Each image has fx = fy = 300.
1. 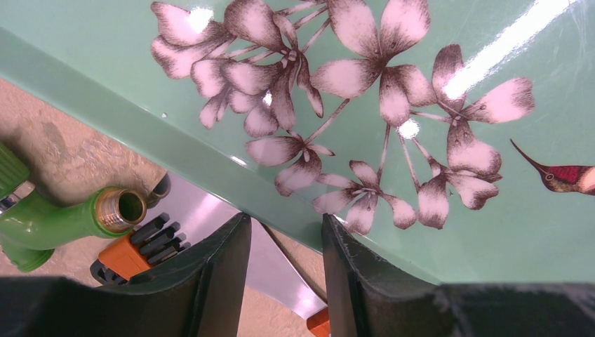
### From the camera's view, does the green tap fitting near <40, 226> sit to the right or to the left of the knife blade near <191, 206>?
left

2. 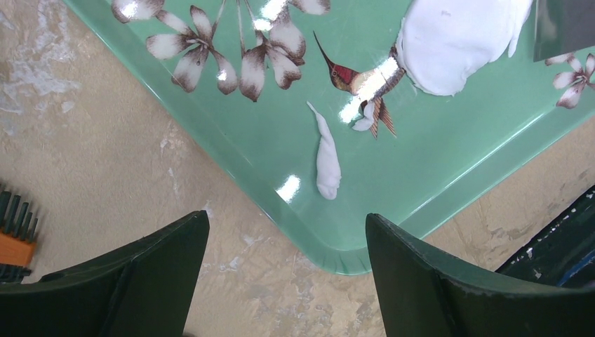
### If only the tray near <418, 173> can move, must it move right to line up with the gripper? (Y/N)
N

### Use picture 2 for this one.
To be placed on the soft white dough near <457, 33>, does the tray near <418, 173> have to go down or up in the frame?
up

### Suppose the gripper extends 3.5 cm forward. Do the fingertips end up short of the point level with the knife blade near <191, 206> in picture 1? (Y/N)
N

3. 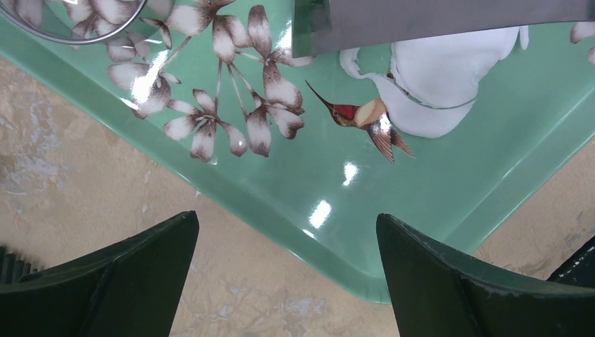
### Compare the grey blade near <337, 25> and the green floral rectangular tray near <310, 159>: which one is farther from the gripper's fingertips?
grey blade

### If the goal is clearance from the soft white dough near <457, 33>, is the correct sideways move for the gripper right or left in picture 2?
left

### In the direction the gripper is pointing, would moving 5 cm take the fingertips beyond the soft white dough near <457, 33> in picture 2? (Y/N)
N

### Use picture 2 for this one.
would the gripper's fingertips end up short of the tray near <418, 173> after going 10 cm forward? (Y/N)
N

